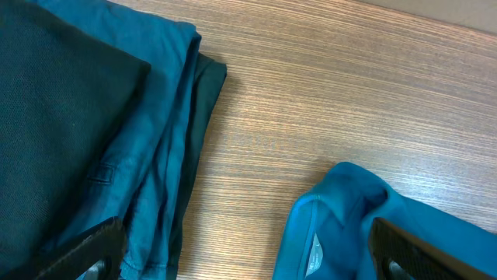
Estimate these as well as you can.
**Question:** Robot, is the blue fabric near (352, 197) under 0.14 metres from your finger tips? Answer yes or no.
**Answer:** No

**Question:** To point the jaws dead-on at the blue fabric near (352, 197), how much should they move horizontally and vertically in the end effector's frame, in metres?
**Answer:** 0.108 metres right, then 0.095 metres down

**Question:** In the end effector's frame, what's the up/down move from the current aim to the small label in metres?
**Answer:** 0.147 metres down

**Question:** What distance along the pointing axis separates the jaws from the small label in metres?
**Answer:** Roughly 0.116 metres

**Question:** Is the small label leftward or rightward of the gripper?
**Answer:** Right

